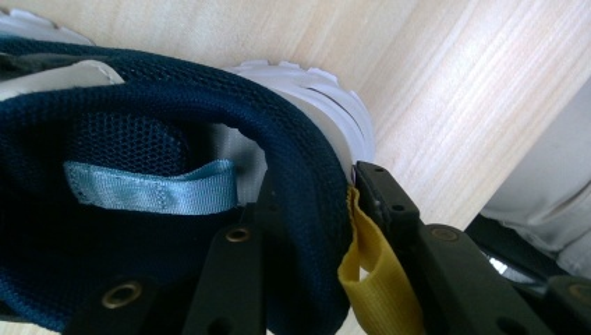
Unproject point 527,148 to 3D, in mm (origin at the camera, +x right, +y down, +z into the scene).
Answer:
(135, -11, 175)

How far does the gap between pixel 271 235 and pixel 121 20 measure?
118 mm

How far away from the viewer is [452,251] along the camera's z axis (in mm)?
66

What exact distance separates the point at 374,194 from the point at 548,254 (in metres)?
0.428

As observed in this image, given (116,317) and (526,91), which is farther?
(526,91)

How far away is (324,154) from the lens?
0.080 meters

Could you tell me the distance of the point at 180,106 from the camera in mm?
78

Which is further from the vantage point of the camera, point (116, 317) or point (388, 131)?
point (388, 131)

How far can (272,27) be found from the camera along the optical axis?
0.455 ft

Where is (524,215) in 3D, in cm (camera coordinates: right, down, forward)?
(24.0, 5.0, 31.4)

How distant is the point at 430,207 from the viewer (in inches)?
7.14

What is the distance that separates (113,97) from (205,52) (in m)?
0.073

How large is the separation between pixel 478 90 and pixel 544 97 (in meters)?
0.040

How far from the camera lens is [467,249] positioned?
6.7cm

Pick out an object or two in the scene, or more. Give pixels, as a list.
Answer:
- navy mesh sneaker [140,105]

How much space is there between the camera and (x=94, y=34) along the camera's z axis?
130mm

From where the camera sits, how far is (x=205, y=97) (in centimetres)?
7.8

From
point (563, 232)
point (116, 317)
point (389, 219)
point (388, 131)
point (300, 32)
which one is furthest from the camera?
point (563, 232)
